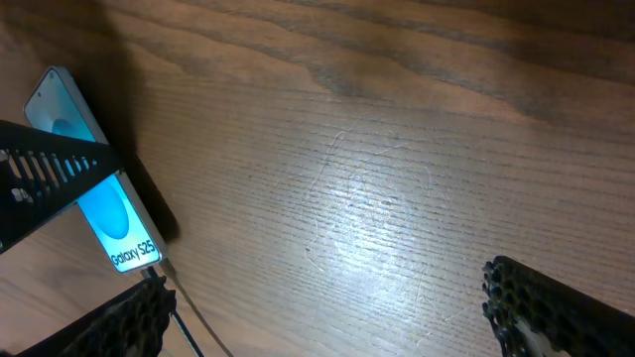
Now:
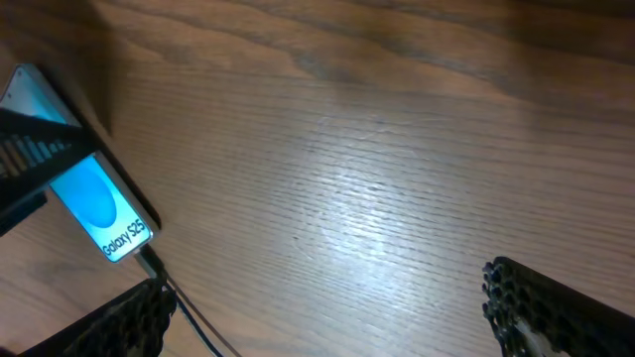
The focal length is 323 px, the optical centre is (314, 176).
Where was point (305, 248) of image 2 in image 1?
[316, 260]
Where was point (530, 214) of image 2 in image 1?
[544, 232]
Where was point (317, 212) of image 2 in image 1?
[329, 225]
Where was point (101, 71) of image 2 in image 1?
[121, 81]
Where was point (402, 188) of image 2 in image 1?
[416, 203]
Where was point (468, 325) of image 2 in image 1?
[479, 341]
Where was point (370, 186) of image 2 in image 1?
[384, 201]
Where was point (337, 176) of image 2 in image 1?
[352, 189]
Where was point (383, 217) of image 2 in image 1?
[396, 231]
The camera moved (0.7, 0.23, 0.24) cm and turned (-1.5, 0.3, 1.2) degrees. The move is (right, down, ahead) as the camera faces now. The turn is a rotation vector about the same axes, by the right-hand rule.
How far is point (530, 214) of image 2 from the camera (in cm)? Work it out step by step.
Same point in image 1: (544, 232)
Lens distortion: small
Without the rotation = (544, 232) rotated by (1.5, -0.3, -1.2) degrees = (542, 218)
Parallax in x = 542 - 530 = 12 px
Pixels from centre = 542 - 314 = 228 px
Depth = (focal length * move right - pixels from centre * move ahead) / parallax = (323 * 0.7 - 228 * 0.24) / 12 = (226.1 - 54.72) / 12 = 171.38 / 12 = 14.3 cm
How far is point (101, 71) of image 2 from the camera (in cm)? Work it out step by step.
Same point in image 1: (121, 81)
Lens distortion: small
Without the rotation = (121, 81) rotated by (1.5, -0.3, -1.2) degrees = (115, 76)
Parallax in x = 115 - 101 = 14 px
Pixels from centre = 115 - 314 = -199 px
Depth = (focal length * move right - pixels from centre * move ahead) / parallax = (323 * 0.7 - (-199) * 0.24) / 14 = (226.1 - (-47.76)) / 14 = 273.86 / 14 = 19.6 cm
